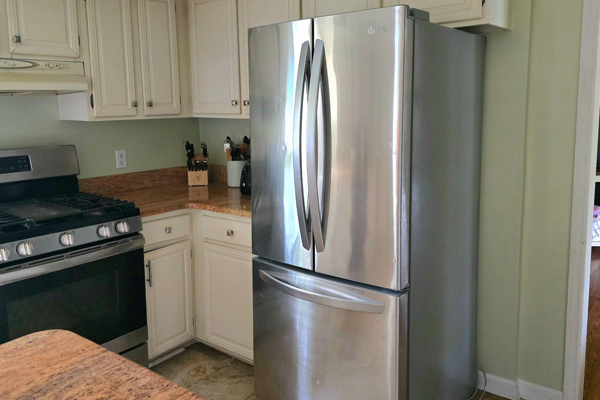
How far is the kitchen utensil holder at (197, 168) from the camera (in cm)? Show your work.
Edges: (197, 154), (197, 186)
Physical size: about 22.1 cm
Apparent size = 186 - 154 = 32 px
Focal length: about 480 px
Distance = focal length * physical size / apparent size = 480 * 22.1 / 32 = 331.5 cm
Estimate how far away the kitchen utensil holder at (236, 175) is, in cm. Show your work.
Edges: (237, 160), (237, 187)
Physical size: about 17.9 cm
Apparent size = 187 - 160 = 27 px
Distance = focal length * physical size / apparent size = 480 * 17.9 / 27 = 318.2 cm
